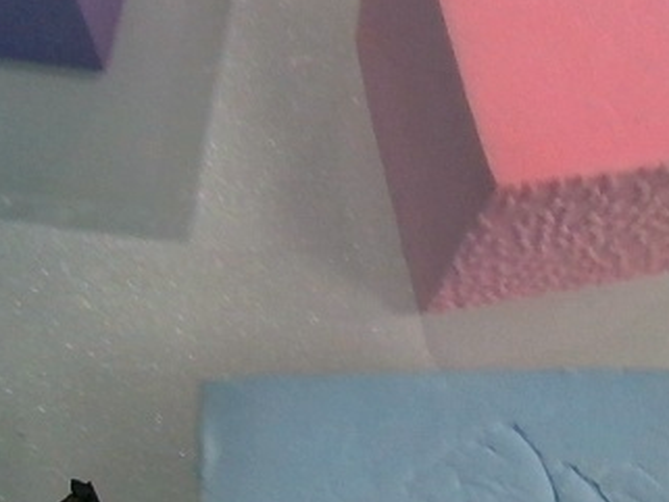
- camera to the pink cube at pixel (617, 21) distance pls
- Maybe 11.4 cm.
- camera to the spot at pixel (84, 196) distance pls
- Maybe 16.9 cm.
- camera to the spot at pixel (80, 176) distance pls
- Maybe 17.1 cm.
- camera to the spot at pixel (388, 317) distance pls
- Maybe 16.4 cm.
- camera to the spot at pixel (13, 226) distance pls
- Maybe 16.6 cm.
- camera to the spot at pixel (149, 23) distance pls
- Maybe 18.5 cm.
